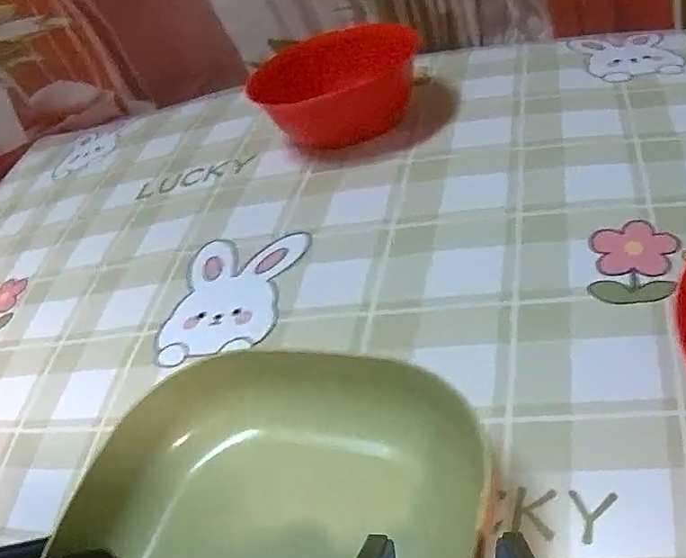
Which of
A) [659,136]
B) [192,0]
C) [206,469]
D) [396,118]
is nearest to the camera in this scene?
[206,469]

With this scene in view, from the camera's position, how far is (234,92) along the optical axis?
0.606 meters

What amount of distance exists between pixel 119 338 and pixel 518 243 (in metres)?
0.228

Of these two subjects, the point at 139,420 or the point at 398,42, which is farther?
the point at 398,42

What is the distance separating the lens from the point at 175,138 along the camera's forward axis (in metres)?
0.557

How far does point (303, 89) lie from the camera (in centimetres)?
48.5

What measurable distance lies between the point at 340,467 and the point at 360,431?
0.047ft

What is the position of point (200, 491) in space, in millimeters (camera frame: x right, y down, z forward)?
(-54, 76, 236)

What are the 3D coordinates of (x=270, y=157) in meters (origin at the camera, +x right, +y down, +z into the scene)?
(-0.052, -0.086, 0.470)

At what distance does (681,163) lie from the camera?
0.337 m

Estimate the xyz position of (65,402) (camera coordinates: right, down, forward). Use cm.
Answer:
(-15.8, 6.3, 35.3)

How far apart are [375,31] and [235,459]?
13.44 inches

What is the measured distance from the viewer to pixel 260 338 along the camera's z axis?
1.100 ft

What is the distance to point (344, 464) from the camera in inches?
8.79

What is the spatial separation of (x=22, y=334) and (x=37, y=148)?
0.371 meters

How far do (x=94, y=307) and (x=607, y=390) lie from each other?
31.0cm

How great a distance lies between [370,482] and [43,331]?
28.6cm

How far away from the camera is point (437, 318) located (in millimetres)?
307

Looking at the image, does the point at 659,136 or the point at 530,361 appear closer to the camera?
the point at 530,361

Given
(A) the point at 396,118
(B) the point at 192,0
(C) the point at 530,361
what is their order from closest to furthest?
1. (C) the point at 530,361
2. (A) the point at 396,118
3. (B) the point at 192,0

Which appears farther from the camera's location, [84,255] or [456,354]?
[84,255]

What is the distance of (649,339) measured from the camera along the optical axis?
0.260 m

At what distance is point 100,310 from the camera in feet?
1.331
